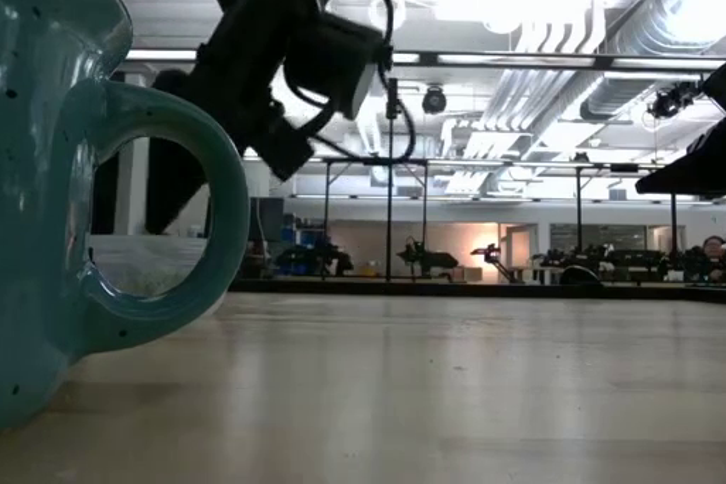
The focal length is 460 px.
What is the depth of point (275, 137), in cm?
37.0
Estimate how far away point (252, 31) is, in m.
0.363
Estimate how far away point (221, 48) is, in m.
0.357
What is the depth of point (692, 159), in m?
0.402
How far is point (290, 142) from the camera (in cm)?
37.5
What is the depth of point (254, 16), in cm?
36.5
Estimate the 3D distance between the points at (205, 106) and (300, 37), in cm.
11.5
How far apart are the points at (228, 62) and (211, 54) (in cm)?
1.4
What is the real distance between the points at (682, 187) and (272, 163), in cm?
36.1
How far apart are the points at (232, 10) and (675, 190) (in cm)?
40.5
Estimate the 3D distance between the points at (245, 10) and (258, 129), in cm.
9.4
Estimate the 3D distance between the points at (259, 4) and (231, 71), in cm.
6.1
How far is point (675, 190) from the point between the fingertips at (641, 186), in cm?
2.9
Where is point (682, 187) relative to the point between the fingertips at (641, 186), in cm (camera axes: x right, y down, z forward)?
2.4, 0.3, -2.4
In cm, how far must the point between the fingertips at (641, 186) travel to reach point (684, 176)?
3.6
